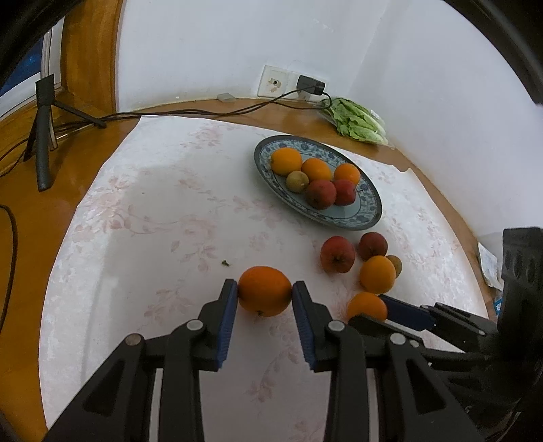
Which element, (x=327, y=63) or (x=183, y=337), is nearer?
(x=183, y=337)

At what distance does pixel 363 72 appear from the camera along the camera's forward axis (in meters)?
0.520

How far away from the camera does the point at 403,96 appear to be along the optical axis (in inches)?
18.20

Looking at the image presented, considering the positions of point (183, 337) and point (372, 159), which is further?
point (372, 159)

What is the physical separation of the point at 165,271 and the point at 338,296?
13.9cm

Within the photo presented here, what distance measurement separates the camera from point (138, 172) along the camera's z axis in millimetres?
185

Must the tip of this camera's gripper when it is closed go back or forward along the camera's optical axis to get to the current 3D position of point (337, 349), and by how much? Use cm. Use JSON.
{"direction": "back", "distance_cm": 6.3}

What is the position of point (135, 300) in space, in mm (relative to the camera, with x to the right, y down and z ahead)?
(-86, 46, 116)

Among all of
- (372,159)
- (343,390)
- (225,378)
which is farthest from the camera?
(372,159)

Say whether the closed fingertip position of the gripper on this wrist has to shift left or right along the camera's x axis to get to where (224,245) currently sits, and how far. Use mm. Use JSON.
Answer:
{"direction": "left", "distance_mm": 31}

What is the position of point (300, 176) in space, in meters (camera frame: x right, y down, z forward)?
(0.039, -0.058, 0.209)

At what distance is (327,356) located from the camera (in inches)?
2.55

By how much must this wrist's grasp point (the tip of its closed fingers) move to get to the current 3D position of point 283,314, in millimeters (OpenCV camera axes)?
(15, 24, 11)

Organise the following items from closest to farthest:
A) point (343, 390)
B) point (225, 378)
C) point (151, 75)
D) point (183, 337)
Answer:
point (343, 390), point (183, 337), point (225, 378), point (151, 75)

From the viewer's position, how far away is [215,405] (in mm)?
90

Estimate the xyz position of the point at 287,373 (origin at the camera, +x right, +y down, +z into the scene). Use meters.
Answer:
(0.016, 0.093, 0.115)

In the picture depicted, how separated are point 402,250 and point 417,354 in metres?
0.217

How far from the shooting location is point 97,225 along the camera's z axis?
136mm

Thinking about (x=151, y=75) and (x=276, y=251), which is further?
(x=151, y=75)

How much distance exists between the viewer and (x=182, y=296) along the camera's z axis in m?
0.129

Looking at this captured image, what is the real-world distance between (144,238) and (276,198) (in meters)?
0.134

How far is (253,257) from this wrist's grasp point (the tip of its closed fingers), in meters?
0.037

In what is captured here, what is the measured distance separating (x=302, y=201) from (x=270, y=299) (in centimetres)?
12.9

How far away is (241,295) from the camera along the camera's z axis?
11.8 cm

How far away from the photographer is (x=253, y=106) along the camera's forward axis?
36.2 centimetres

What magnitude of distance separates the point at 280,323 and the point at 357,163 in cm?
32.1

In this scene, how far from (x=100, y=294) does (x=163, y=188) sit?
0.374 ft
